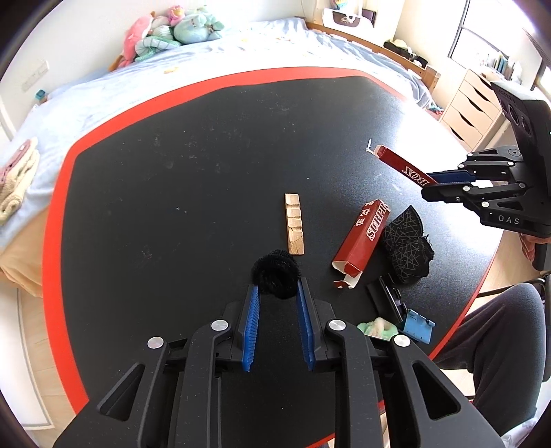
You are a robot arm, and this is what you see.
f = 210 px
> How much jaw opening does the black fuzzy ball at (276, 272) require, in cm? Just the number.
2.7
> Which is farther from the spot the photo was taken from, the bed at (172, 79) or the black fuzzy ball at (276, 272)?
bed
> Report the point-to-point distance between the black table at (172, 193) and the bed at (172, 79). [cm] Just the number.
54.3
